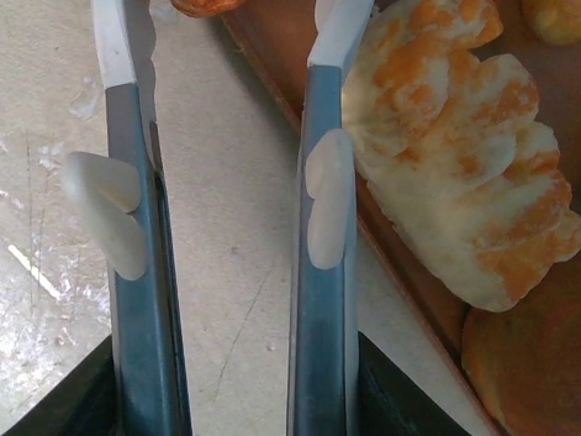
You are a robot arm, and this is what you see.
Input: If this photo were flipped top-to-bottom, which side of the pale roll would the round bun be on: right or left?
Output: right
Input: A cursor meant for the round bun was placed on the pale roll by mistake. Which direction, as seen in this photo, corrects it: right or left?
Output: right
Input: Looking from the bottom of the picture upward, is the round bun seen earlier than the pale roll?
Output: yes
